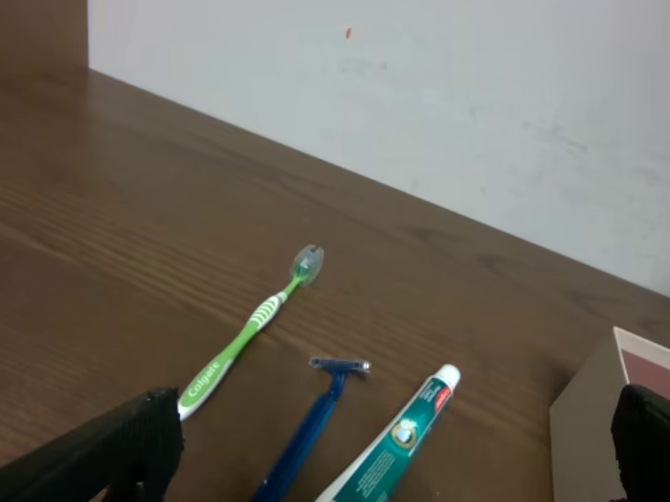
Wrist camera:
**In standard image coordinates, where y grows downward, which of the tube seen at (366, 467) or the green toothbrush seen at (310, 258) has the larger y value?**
The tube.

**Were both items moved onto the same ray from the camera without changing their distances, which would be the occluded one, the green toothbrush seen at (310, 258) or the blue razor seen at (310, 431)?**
The green toothbrush.

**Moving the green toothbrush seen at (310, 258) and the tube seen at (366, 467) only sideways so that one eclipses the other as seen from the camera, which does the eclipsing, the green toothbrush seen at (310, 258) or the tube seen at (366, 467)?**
The tube.

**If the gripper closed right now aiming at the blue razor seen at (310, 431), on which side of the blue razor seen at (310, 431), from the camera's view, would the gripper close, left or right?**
Right.

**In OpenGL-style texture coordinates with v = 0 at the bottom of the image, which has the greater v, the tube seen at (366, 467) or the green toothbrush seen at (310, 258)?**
The green toothbrush.

